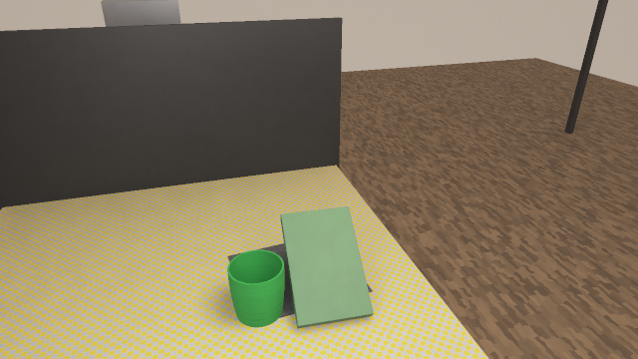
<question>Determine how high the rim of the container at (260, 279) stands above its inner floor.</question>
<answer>around 11.6 cm</answer>
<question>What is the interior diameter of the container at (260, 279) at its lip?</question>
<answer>around 10.7 cm</answer>
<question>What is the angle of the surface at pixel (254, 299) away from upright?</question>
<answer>around 2°</answer>
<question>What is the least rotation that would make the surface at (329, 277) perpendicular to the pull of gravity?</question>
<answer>around 35°</answer>
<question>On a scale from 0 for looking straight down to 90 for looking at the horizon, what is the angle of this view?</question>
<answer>around 63°</answer>
